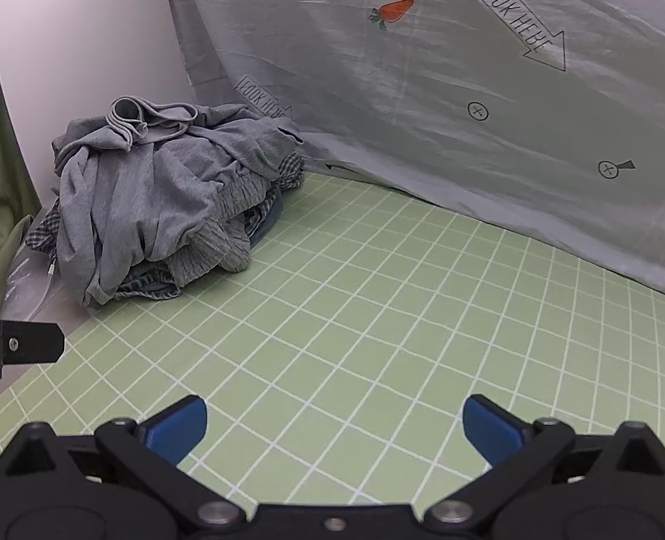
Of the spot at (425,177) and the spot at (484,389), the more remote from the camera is the spot at (425,177).
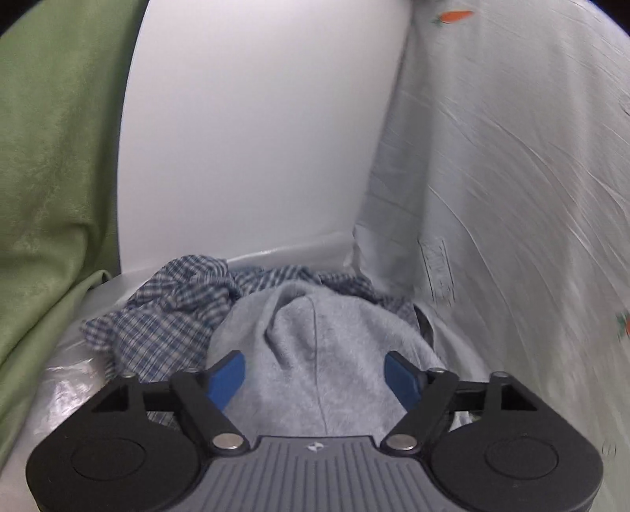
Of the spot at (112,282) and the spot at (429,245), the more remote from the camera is the spot at (429,245).
